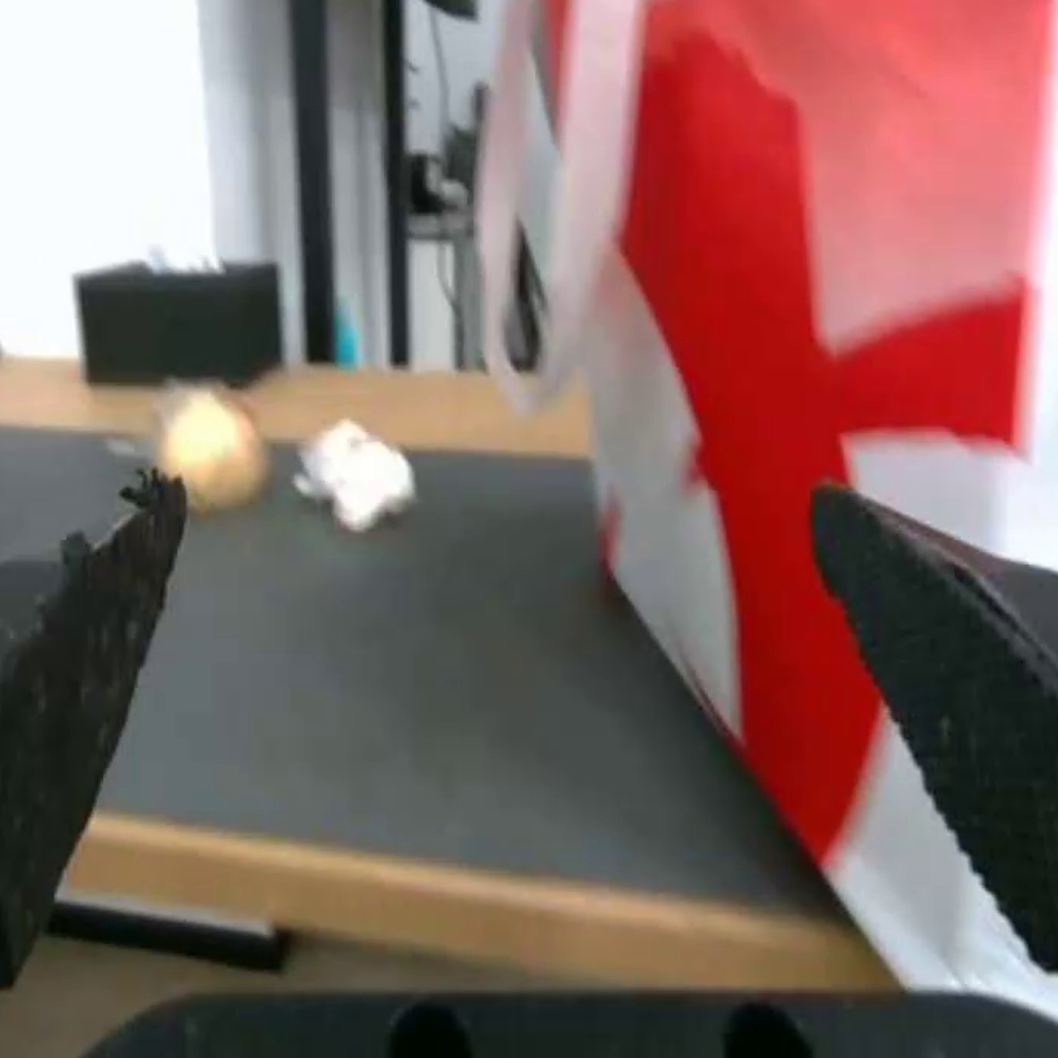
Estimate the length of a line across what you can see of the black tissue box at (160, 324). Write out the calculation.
Real span ≈ 22.2 cm
Opposite edges: (80, 324), (279, 324)
Apparent span = 279 − 80 = 199 px
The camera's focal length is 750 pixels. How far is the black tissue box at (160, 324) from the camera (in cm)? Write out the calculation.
Distance = focal length × real span ÷ apparent span = 750 × 22.2 ÷ 199 = 83.7 cm
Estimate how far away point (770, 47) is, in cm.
21.2
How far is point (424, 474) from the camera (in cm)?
60.2
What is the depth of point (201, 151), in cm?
91.3
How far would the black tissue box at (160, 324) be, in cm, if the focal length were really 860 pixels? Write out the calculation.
Distance = focal length × real span ÷ apparent span = 860 × 22.2 ÷ 199 = 95.9 cm
